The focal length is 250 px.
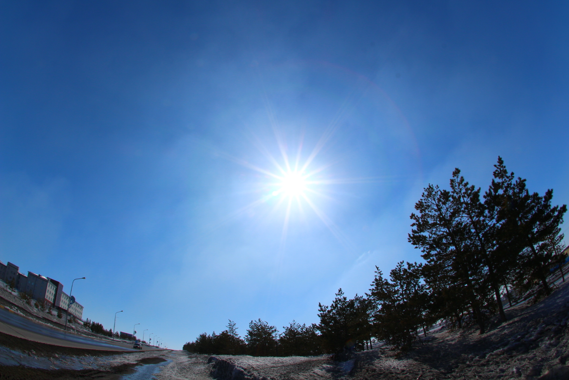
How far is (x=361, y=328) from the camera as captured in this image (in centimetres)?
2977

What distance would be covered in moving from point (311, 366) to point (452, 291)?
1453 cm

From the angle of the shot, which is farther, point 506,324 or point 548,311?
point 506,324

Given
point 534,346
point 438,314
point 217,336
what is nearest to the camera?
point 534,346

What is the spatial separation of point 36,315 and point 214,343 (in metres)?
50.1

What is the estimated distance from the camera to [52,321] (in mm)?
67625

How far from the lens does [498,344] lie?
1571 centimetres

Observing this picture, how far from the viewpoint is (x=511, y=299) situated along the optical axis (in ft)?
147

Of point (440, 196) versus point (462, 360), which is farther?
point (440, 196)

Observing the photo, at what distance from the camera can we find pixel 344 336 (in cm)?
2661

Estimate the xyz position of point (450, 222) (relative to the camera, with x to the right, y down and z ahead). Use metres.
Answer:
(16.06, 3.14, 24.11)

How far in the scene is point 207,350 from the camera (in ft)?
204

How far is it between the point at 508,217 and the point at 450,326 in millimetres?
16710

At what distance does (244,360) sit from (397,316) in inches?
636

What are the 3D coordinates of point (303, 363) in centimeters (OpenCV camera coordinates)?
(200, 1811, 2603)

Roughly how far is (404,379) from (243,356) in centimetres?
2248

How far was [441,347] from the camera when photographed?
21.0 m

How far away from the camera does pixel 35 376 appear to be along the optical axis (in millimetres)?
11789

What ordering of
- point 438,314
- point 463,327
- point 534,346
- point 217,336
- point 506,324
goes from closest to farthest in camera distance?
point 534,346 → point 506,324 → point 438,314 → point 463,327 → point 217,336

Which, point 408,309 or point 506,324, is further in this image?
point 408,309

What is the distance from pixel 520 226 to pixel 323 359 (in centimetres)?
2296

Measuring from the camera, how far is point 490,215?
23.7m

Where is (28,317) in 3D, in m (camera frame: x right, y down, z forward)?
(-51.29, 25.51, 49.78)
